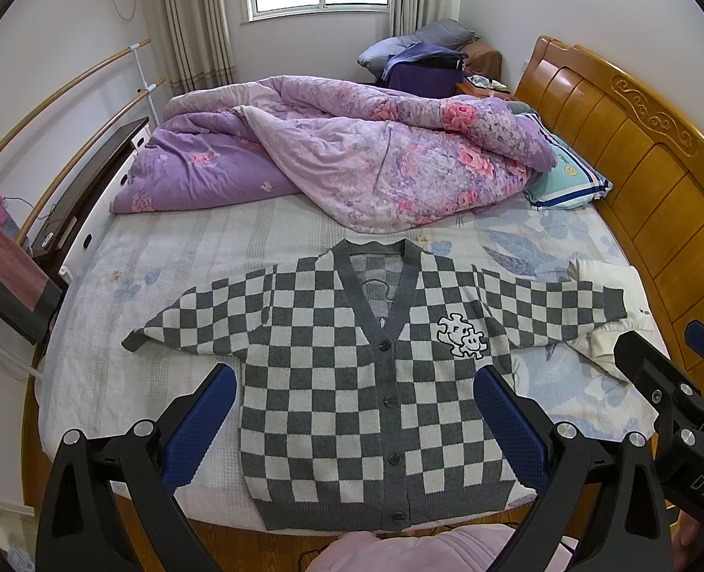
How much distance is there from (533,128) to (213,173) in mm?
1078

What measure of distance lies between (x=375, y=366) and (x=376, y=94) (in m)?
0.96

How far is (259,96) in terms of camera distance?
1116 mm

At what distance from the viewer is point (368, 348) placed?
608 millimetres

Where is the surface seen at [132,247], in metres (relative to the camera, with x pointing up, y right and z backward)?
(0.125, -0.732, -0.778)

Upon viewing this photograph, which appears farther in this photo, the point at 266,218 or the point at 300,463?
the point at 266,218

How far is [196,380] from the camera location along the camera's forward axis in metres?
0.57

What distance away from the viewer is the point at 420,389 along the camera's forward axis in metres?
0.56

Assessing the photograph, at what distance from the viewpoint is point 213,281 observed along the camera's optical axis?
71.1 centimetres

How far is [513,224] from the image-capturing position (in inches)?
32.93

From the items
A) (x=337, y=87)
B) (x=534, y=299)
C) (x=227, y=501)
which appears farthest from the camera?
(x=337, y=87)

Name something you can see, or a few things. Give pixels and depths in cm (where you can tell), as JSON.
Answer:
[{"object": "striped pillow", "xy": [569, 180], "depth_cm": 84.3}, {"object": "rumpled purple floral quilt", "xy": [353, 157], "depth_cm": 82.6}, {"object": "bed", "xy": [171, 243], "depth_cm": 79.2}, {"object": "cardigan", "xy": [353, 383], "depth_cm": 56.8}, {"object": "carved wooden headboard", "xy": [643, 166]}]

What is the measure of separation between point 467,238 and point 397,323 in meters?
0.36

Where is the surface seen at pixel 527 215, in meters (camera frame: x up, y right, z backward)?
(0.238, 0.596, -0.856)

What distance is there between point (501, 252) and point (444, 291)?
252mm

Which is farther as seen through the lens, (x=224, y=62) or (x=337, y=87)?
(x=224, y=62)

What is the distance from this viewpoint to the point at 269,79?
3.723 ft

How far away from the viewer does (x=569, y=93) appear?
0.86 meters
